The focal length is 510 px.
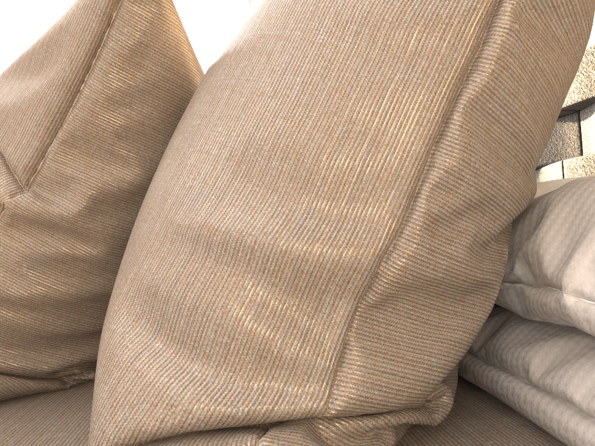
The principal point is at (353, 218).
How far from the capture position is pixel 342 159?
0.30m

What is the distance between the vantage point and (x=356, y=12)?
1.03 ft

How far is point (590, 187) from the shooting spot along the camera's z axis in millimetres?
361

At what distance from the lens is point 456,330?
0.34m

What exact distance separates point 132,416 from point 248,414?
62mm

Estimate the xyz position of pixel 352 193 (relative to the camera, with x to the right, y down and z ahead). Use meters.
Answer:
(0.00, -0.01, 0.30)

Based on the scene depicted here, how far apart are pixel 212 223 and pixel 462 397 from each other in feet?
0.87

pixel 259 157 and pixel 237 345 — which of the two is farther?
pixel 259 157

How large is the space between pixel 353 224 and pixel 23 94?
0.35m

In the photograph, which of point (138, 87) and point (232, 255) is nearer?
point (232, 255)

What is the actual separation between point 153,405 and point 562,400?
0.81 ft

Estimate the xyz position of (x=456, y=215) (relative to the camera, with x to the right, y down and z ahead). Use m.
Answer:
(0.06, 0.00, 0.32)

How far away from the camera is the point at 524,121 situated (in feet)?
1.09

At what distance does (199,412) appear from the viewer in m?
0.27

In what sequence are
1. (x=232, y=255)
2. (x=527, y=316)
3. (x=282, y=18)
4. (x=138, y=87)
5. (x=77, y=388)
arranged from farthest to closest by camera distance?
1. (x=77, y=388)
2. (x=138, y=87)
3. (x=527, y=316)
4. (x=282, y=18)
5. (x=232, y=255)

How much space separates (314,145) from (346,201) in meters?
0.04

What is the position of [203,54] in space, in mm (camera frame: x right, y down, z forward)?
(-953, -1037, 3249)

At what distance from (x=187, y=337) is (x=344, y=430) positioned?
11 centimetres

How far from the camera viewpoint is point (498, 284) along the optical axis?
365 mm

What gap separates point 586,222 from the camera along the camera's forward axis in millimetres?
335

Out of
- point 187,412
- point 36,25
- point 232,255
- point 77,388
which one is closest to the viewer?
point 187,412

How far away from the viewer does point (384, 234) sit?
295mm
